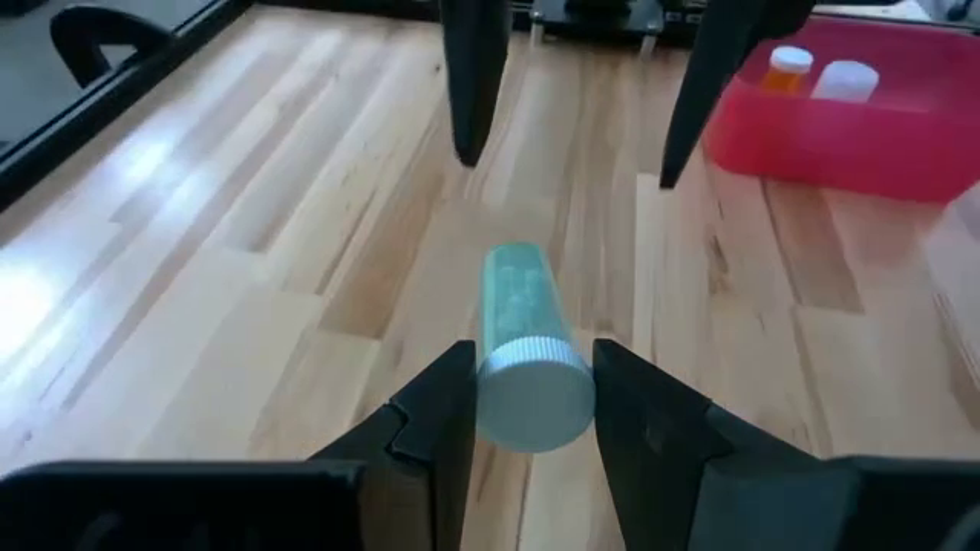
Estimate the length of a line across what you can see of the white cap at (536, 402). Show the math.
Actual size ≈ 2.5 cm
Edge pixels: (536, 337), (536, 452)
Size in pixels = 452 − 337 = 115 px
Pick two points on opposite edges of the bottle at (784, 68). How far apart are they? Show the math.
Actual size ≈ 2.5 cm
Edge pixels: (769, 63), (804, 76)
Size in pixels = √((804 − 769)² + (76 − 63)²) = 37 px
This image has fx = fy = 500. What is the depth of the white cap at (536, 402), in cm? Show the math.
Depth = focal length × actual size / size in pixels = 500 × 2.5 / 115 = 10.9 cm
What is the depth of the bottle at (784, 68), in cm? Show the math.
Depth = focal length × actual size / size in pixels = 500 × 2.5 / 37 = 33.8 cm
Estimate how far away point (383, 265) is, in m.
0.30
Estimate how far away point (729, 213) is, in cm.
34.1
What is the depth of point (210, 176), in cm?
35.5
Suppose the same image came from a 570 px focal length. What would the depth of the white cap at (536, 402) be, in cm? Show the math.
Depth = focal length × actual size / size in pixels = 570 × 2.5 / 115 = 12.4 cm
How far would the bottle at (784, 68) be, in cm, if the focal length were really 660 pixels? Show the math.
Depth = focal length × actual size / size in pixels = 660 × 2.5 / 37 = 44.6 cm
